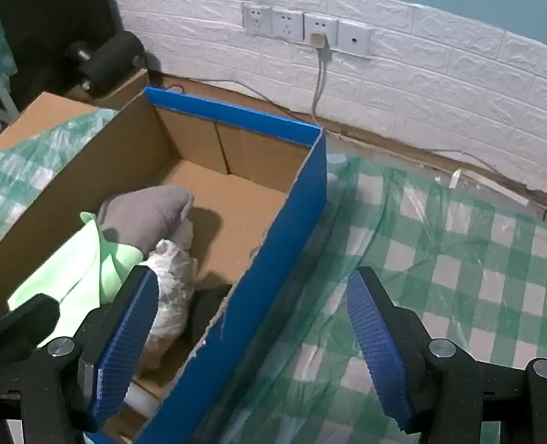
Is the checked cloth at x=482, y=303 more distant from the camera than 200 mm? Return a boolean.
true
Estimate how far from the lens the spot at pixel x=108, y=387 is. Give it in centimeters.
Roughly 7.3 cm from the viewpoint.
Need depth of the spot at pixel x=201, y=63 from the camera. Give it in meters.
Roughly 1.059 m.
